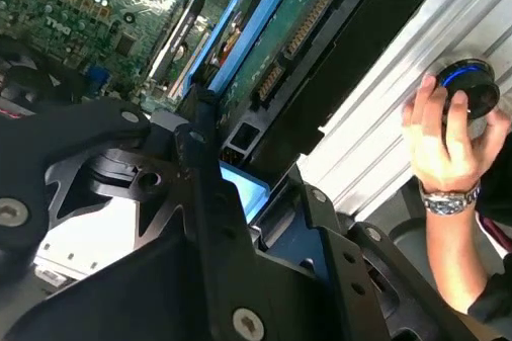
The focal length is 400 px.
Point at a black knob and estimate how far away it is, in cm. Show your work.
Location: (468, 89)
Edge pixels: (461, 60), (476, 119)
Apparent size = √((476 − 461)² + (119 − 60)²) = 61 px
True size ≈ 6.5 cm
Distance = focal length × true size ÷ apparent size = 400 × 6.5 ÷ 61 = 42.6 cm
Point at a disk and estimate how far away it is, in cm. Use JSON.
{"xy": [313, 22], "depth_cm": 11.2}
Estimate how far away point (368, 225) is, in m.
0.122
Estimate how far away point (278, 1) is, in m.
0.132
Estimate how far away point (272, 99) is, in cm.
12.1
